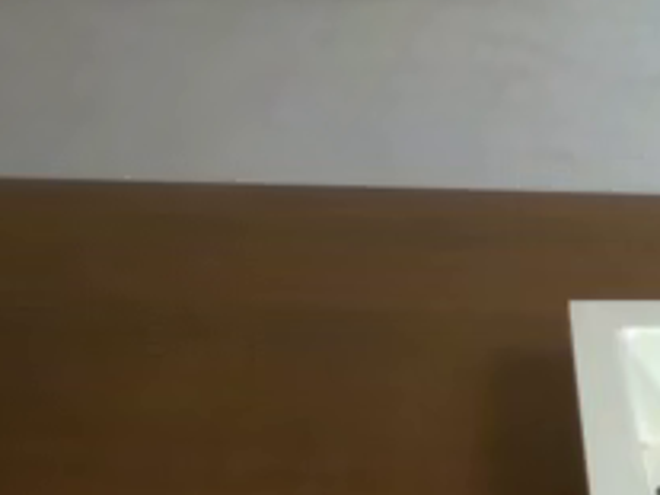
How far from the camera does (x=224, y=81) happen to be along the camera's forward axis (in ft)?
2.109

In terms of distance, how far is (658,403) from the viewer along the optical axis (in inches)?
15.09

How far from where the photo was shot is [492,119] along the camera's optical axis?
0.609 m

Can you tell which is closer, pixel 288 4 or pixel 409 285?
pixel 409 285

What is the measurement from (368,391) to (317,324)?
0.066 meters

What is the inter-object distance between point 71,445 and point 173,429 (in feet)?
0.133

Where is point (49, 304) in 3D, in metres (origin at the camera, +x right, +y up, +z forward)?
(-0.139, -0.030, 0.545)

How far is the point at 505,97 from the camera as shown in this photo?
60.1 centimetres

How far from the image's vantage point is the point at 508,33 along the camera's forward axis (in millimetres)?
586

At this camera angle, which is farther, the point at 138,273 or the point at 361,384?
the point at 138,273

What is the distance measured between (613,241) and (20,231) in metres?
0.342

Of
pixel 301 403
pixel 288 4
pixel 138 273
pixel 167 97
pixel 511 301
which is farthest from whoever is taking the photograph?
pixel 167 97

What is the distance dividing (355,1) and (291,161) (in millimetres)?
108

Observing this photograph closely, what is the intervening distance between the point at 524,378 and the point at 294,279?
0.152m

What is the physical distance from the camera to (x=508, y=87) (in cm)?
59.8

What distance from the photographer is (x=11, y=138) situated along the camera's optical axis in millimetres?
700

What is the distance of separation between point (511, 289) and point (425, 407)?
107 millimetres

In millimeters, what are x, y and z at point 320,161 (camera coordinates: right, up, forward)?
(-4, 52, 649)

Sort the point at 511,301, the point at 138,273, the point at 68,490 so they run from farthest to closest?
the point at 138,273 → the point at 511,301 → the point at 68,490

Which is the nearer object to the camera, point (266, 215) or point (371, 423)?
point (371, 423)

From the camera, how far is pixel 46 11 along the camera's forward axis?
25.79 inches

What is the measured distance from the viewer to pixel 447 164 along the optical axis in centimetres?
62.8

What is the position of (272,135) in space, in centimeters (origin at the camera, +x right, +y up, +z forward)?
(-3.3, 6.7, 65.0)
